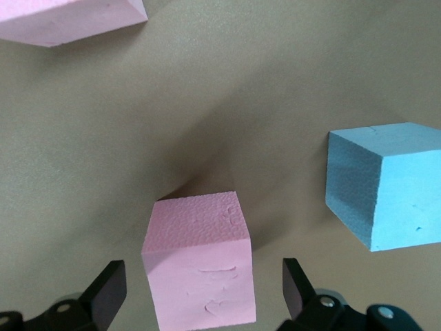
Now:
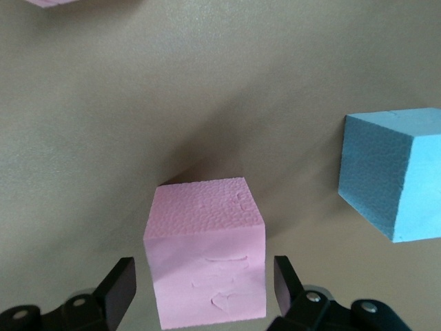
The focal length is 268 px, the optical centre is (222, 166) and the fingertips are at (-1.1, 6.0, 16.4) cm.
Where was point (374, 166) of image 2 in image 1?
[353, 181]
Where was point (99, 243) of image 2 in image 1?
[103, 254]
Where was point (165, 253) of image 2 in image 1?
[161, 266]
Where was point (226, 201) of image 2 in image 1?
[217, 215]
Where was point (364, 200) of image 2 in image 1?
[346, 211]
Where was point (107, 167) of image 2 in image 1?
[109, 185]
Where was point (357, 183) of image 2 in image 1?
[341, 195]
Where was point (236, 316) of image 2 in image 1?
[228, 321]
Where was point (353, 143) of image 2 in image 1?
[336, 158]
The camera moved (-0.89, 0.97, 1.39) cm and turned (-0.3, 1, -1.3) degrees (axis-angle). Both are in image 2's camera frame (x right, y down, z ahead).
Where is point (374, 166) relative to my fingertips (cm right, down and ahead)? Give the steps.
Same point in image 1: (353, 181)
Lens distortion: small
Corrected for the turn = (353, 181) rotated by (0.3, -1, 1.3) degrees = (347, 182)
Parallax in x = 347 − 374 = -27 px
Pixels from centre = 347 − 222 = 125 px
Depth = (focal length × move right − pixels from centre × move ahead) ÷ parallax = (268 × (-0.89) − 125 × 1.39) ÷ (-27) = (-238.52 − 173.75) ÷ (-27) = -412.27 ÷ (-27) = 15.3 cm
Right of the camera = (x − centre x) × depth ÷ focal length = (374 − 222) × 15.3 ÷ 268 = 8.7 cm
Down from the camera = (y − centre y) × depth ÷ focal length = (166 − 166) × 15.3 ÷ 268 = 0.0 cm
From the fingertips = (right, down, depth) − fingertips = (8.7, 0.0, 15.3) − (-1.1, 6.0, 16.4) = (9.8, -6.0, -1.1) cm
Would the fingertips close on that exact spot? no
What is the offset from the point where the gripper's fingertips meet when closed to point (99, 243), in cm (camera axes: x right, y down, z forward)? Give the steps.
Same point in image 1: (103, 254)
Lens distortion: small
Corrected for the turn = (103, 254) rotated by (0.3, -1, 1.3) degrees = (96, 250)
Parallax in y = 250 − 243 = 7 px, too small to triangulate
Depth by eye ≈ 18.8 cm
Right of the camera = (x − centre x) × depth ÷ focal length = (99 − 222) × 18.8 ÷ 268 = -8.6 cm
Down from the camera = (y − centre y) × depth ÷ focal length = (243 − 166) × 18.8 ÷ 268 = 5.4 cm
From the fingertips = (right, down, depth) − fingertips = (-8.6, 5.4, 18.8) − (-1.1, 6.0, 16.4) = (-7.5, -0.6, 2.4) cm
Would the fingertips close on that exact spot? no
